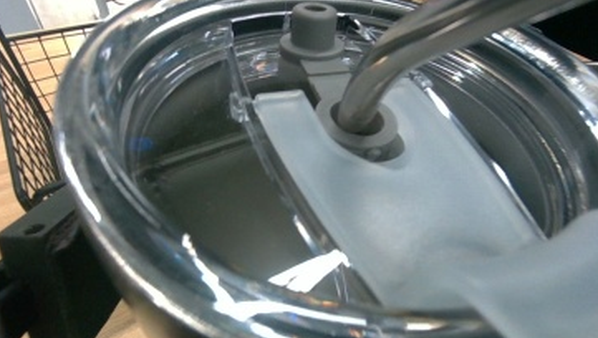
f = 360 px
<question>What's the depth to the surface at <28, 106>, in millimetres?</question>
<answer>230</answer>
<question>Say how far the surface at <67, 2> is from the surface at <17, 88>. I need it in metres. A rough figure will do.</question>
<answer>2.05</answer>
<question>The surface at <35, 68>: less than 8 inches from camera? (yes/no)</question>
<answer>no</answer>
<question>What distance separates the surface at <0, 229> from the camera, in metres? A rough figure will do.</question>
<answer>0.22</answer>
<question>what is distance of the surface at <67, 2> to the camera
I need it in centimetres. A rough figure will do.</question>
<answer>182</answer>
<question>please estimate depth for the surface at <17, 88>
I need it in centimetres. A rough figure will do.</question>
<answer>22</answer>
